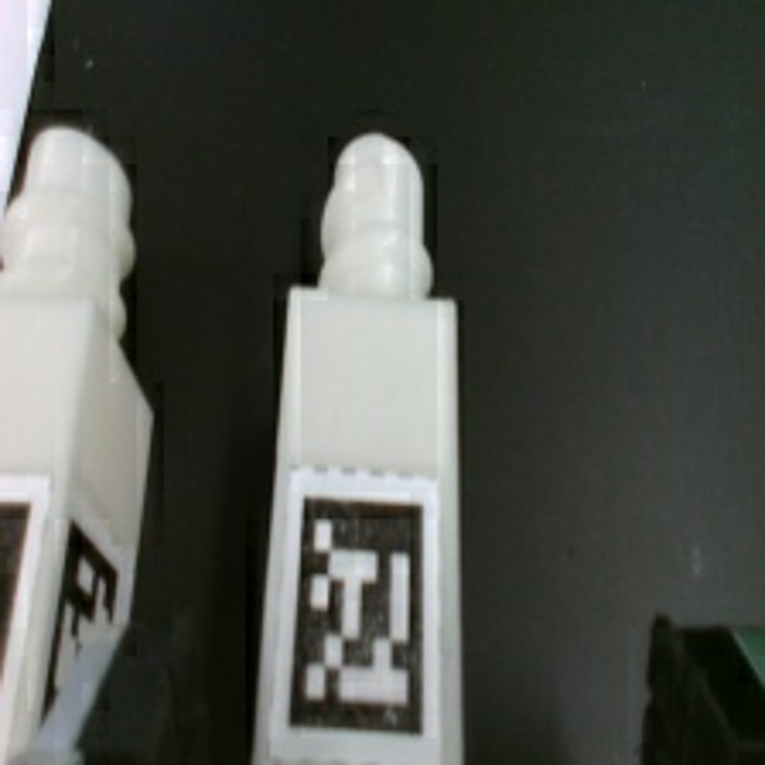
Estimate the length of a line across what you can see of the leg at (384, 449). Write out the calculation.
Real span ≈ 2.9 cm
Endpoints: (278, 449), (455, 449)
Span in the image = 455 - 278 = 177 px
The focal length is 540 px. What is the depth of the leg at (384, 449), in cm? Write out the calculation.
Distance = focal length * real span / span in the image = 540 * 2.9 / 177 = 8.8 cm
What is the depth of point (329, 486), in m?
0.086
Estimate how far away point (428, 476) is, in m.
0.087
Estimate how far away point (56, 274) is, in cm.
10.2
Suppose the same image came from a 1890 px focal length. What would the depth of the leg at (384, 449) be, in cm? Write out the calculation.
Distance = focal length * real span / span in the image = 1890 * 2.9 / 177 = 31.0 cm
